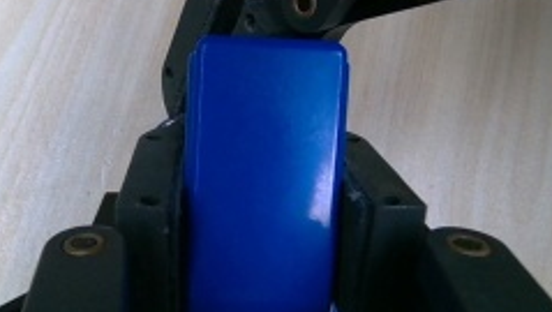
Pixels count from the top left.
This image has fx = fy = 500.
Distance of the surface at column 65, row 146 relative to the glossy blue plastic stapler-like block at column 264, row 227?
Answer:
About 100 mm.
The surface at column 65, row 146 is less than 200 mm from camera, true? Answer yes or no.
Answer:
Yes.
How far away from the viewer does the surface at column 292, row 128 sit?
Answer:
About 72 mm.
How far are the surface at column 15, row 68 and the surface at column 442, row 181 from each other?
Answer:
About 140 mm.
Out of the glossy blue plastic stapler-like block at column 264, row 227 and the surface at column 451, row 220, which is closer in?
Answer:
The glossy blue plastic stapler-like block at column 264, row 227.
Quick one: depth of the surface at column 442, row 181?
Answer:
About 161 mm.
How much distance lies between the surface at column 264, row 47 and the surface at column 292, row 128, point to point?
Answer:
About 12 mm.
